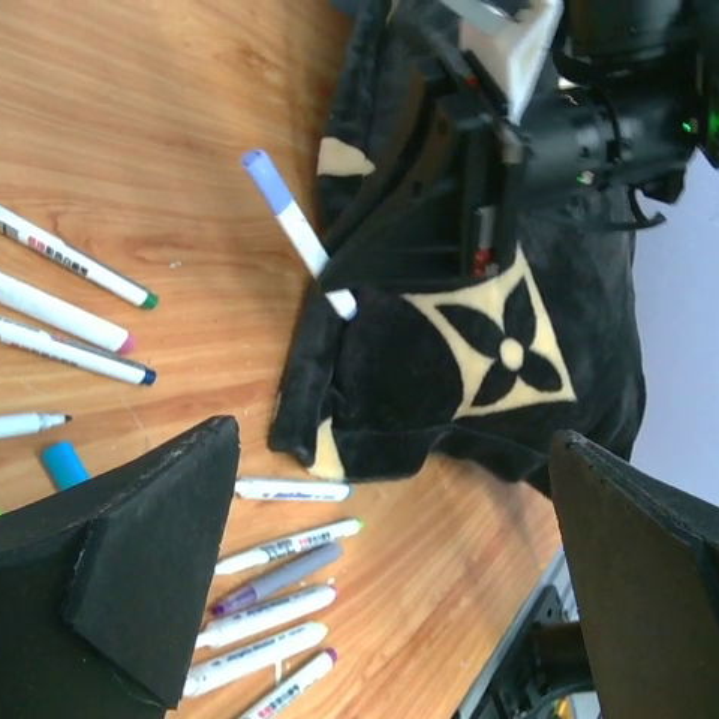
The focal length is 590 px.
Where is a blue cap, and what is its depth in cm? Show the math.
Pixel: (256, 161)
Edges: (249, 151), (286, 207)
Apparent size = sqrt((286 - 249)**2 + (207 - 151)**2) = 67 px
Real size ~ 3.0 cm
Distance from the camera = focal length * real size / apparent size = 590 * 3.0 / 67 = 26.4 cm
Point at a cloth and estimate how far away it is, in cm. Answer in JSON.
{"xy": [469, 370], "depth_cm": 41.3}
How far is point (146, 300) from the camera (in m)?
0.31
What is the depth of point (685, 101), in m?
0.28
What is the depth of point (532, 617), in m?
0.58
